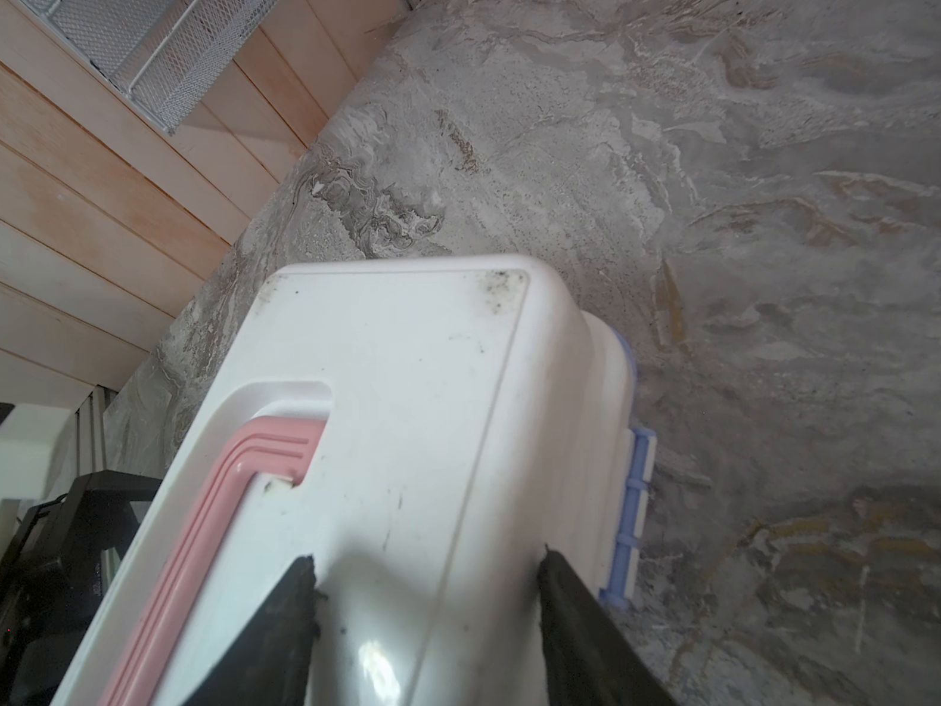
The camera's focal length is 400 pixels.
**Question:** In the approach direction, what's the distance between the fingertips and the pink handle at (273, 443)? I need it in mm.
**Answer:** 40 mm.

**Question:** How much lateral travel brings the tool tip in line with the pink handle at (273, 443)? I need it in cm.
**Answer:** 4.5 cm left.

